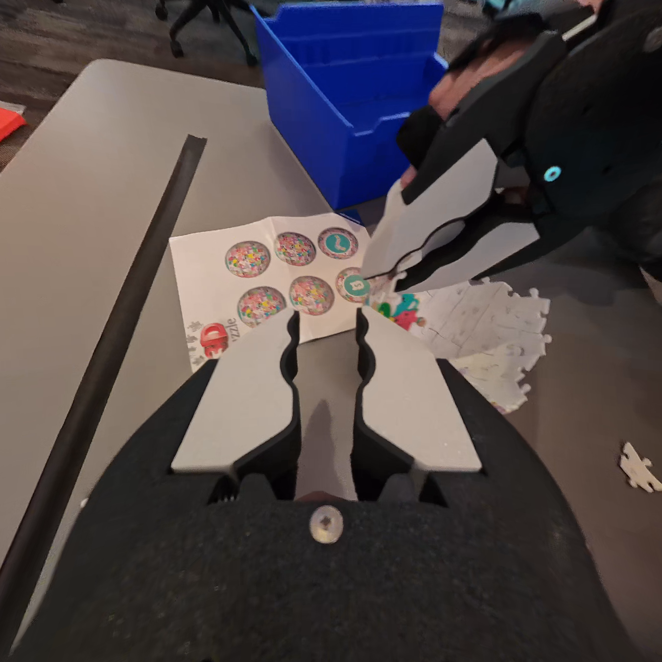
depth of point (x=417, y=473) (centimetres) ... 6.2
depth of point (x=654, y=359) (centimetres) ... 30.8
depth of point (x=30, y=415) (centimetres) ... 20.2
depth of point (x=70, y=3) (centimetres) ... 160.6
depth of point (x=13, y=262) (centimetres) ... 24.7
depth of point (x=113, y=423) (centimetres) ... 20.7
